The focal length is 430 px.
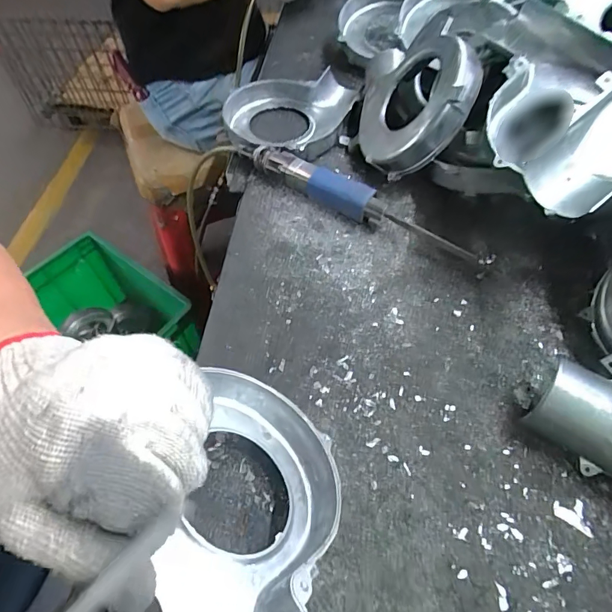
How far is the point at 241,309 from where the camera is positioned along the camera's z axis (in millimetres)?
405

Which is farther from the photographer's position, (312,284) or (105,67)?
(105,67)

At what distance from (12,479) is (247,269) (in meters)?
0.280

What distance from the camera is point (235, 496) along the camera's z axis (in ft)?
1.028

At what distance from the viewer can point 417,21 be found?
1.852 feet

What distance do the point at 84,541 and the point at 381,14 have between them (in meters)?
0.753

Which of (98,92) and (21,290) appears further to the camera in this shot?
(98,92)

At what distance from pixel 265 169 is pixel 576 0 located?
38.1 centimetres

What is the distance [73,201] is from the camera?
6.199ft

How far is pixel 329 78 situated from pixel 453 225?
0.986ft

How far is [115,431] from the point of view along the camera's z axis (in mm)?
181

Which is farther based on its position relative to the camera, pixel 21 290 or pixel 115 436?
pixel 21 290

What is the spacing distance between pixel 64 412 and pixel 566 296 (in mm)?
408

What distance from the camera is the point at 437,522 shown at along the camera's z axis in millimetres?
299

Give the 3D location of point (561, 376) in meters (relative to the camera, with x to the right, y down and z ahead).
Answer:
(0.180, 0.049, 0.300)

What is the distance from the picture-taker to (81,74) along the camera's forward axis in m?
1.597

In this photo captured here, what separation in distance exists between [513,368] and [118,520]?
1.030ft

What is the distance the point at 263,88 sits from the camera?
580mm

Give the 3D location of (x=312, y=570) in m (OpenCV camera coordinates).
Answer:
(0.003, 0.143, 0.231)

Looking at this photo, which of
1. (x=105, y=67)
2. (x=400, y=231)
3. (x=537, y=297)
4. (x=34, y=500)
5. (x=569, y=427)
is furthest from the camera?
(x=105, y=67)

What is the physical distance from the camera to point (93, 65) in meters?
1.566

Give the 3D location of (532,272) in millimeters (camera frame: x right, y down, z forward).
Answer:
(220, -32, 412)

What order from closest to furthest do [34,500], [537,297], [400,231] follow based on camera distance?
[34,500], [537,297], [400,231]
